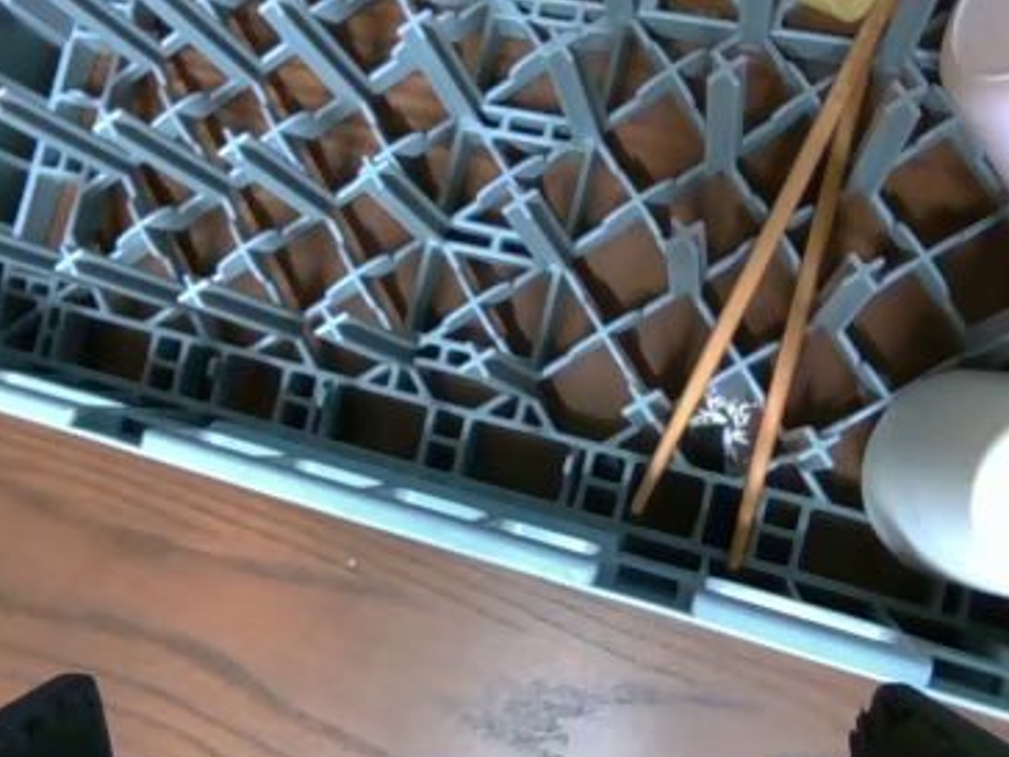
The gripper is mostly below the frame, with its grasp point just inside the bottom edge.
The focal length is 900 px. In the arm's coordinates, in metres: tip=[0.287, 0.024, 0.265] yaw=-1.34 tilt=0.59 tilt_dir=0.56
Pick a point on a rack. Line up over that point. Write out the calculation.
Rack: pixel (145, 384)
Spot straight below the gripper: (607, 582)
Error right in the picture ≈ -0.214 m
Error up in the picture ≈ 0.075 m
Picture right, in the arm's axes = (cos(yaw), sin(yaw)) = (cos(-1.34), sin(-1.34)) = (0.229, -0.973)
Picture up, in the arm's axes = (-sin(yaw), cos(yaw)) = (0.973, 0.229)
Move = error right × picture right + error up × picture up = -0.214 × (0.229, -0.973) + 0.075 × (0.973, 0.229) = (0.024, 0.225) m
New position = tip + move = (0.287, 0.024) + (0.024, 0.225) = (0.311, 0.249) m
Length of the move = √(0.024² + 0.225²) = 0.226 m
Lined up already (within 0.02 m)? 0.226 ≥ 0.02, so no
